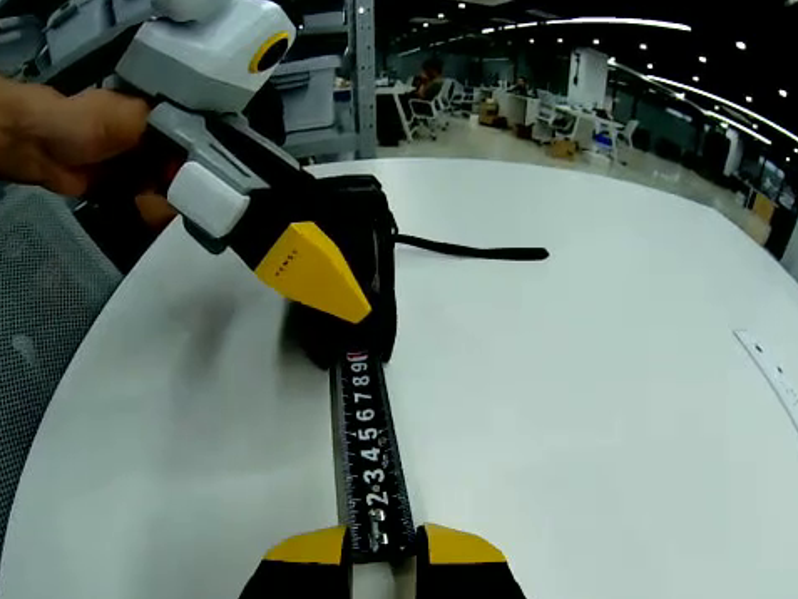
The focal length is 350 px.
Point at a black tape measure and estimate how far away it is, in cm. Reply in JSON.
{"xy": [375, 511], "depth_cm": 11.5}
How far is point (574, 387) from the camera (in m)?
0.181
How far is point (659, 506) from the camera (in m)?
0.126
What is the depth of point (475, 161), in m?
0.510
